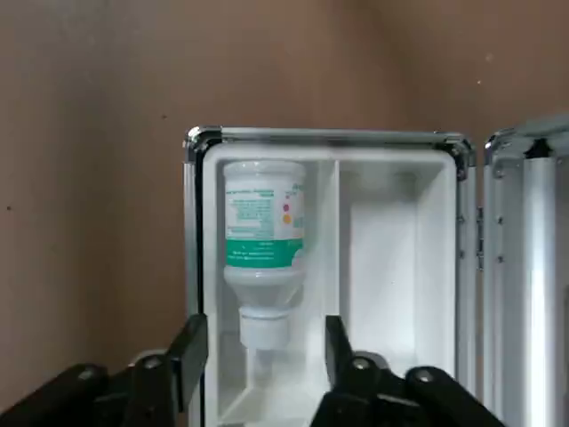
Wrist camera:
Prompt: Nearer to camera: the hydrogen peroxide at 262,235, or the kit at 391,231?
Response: Out of the hydrogen peroxide at 262,235 and the kit at 391,231, closest to the camera is the hydrogen peroxide.

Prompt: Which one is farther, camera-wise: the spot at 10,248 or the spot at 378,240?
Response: Of the spot at 10,248 and the spot at 378,240, the one with the larger depth is the spot at 10,248.

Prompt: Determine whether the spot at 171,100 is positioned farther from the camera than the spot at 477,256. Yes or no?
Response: Yes.

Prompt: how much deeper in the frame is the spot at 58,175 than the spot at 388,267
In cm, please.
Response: Behind the spot at 388,267, at a greater camera distance, sits the spot at 58,175, by 4.4 cm.

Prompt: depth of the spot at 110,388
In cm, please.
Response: Seen from the camera, the spot at 110,388 lies at a depth of 10.2 cm.

